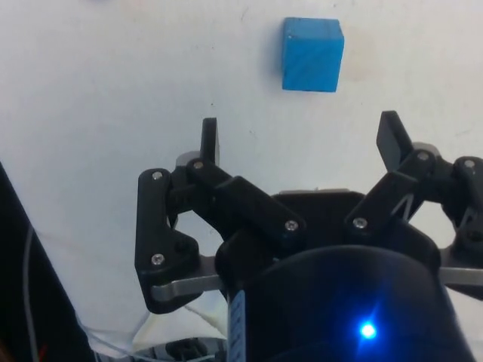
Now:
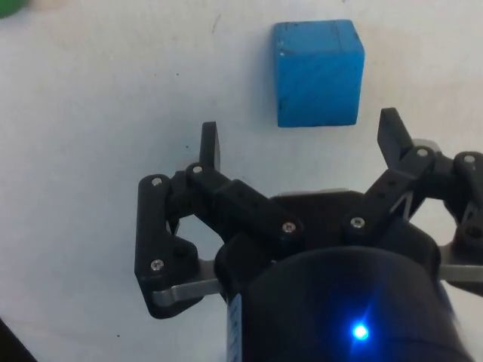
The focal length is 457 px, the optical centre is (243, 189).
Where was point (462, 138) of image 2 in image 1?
[412, 114]
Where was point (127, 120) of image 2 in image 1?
[170, 79]
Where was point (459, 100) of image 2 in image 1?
[411, 85]
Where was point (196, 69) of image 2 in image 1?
[226, 45]
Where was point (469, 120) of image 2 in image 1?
[417, 100]
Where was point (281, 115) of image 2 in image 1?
[285, 81]
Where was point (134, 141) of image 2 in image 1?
[173, 96]
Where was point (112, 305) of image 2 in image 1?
[134, 233]
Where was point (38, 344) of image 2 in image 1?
[66, 265]
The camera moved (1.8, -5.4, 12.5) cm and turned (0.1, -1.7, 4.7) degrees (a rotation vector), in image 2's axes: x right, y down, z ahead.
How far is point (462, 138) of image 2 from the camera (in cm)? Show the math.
Same point in image 1: (412, 114)
Lens distortion: small
With the camera's turn undone = (412, 114) rotated by (-0.1, 1.7, -4.7) degrees = (421, 100)
Shift in x = 421 − 462 = -41 px
Pixels from centre = 421 − 243 = 178 px
Depth = (focal length × move right − pixels from centre × move ahead) / shift = (457 × 1.8 − 178 × 12.5) / (-41) = (822.6 − 2225) / (-41) = -1402.4 / (-41) = 34.2 cm
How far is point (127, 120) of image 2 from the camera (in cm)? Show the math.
Same point in image 1: (170, 79)
Lens distortion: small
With the camera's turn undone = (170, 79) rotated by (-0.1, 1.7, -4.7) degrees = (175, 86)
Shift in x = 175 − 127 = 48 px
Pixels from centre = 175 − 243 = -68 px
Depth = (focal length × move right − pixels from centre × move ahead) / shift = (457 × 1.8 − (-68) × 12.5) / 48 = (822.6 − (-850)) / 48 = 1672.6 / 48 = 34.8 cm
